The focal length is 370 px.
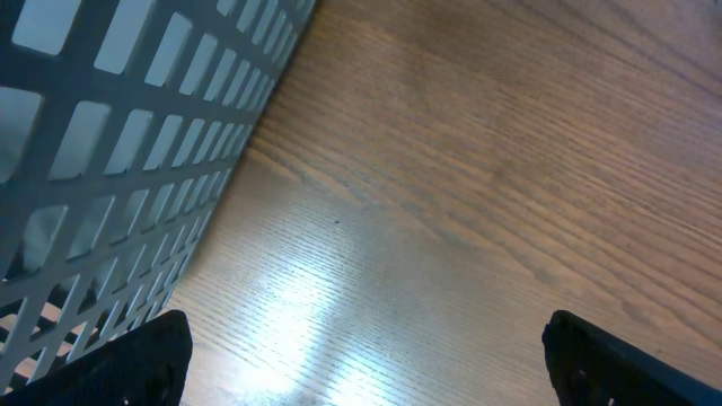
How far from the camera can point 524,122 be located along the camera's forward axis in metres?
0.305

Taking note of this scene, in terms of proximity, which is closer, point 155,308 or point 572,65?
point 155,308

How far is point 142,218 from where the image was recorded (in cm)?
17.6

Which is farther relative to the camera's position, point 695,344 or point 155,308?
point 695,344

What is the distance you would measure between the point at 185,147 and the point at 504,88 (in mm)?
249

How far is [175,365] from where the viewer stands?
0.301 feet

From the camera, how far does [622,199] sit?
30.6 cm

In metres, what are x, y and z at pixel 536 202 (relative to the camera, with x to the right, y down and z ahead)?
(0.147, -0.002, 0.312)

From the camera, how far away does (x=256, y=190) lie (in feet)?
1.075

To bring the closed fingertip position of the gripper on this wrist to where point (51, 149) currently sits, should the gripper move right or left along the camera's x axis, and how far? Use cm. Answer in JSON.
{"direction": "left", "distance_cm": 8.6}

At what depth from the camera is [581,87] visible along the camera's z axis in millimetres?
299

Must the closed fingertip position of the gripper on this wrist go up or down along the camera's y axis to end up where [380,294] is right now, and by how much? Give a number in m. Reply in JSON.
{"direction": "down", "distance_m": 0.048}

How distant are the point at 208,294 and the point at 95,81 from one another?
274 millimetres

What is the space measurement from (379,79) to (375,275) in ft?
0.560

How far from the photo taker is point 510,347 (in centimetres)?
32.6

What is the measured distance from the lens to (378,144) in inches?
12.44

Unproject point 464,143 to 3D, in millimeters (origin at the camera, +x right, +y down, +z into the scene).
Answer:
(85, -51, 311)

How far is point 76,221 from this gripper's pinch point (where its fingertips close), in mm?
109

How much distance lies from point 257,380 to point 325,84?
28.2cm

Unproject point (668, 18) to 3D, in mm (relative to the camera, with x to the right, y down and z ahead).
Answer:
(242, -148, 289)

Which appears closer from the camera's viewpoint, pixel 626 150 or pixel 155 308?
pixel 155 308

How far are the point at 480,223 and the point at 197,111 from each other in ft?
0.777

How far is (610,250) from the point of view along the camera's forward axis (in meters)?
0.311

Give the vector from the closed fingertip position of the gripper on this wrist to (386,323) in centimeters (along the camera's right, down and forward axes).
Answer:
(2.1, 7.4, 23.7)

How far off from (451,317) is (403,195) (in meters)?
0.118
